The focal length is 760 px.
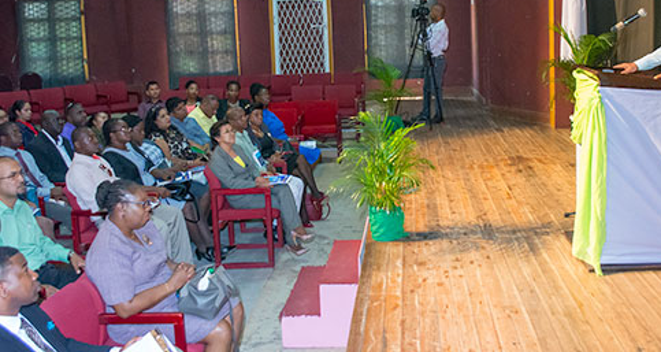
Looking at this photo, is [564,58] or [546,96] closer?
[564,58]

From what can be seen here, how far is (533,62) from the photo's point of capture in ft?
33.2

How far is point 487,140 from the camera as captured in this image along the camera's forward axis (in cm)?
897

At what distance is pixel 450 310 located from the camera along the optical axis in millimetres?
3637

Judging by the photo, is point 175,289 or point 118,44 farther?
point 118,44

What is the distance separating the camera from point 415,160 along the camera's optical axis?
5159mm

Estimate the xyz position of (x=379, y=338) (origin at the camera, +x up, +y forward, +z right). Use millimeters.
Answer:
(-713, 3352, 216)

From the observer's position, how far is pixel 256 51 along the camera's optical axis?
16274 millimetres

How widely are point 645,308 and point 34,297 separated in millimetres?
2583

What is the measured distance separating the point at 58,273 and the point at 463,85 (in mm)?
12731

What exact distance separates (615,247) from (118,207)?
2.48 m

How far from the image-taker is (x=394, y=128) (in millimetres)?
9381

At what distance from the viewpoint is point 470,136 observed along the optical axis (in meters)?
9.42

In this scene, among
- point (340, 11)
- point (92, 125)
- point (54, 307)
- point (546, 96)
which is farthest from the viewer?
point (340, 11)

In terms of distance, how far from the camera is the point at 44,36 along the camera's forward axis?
16762 mm

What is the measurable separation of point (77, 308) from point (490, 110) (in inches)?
388

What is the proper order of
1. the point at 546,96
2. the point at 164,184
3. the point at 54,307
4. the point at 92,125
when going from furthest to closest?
the point at 546,96
the point at 92,125
the point at 164,184
the point at 54,307

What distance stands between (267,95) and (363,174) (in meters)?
4.40

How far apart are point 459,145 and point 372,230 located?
4.07 m

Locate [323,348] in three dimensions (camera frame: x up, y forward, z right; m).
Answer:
(-0.97, 4.31, -0.04)

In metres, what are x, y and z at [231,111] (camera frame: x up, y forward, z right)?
(0.56, 6.63, -0.85)

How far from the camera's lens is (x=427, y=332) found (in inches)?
134

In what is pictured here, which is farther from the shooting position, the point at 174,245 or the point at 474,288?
the point at 174,245
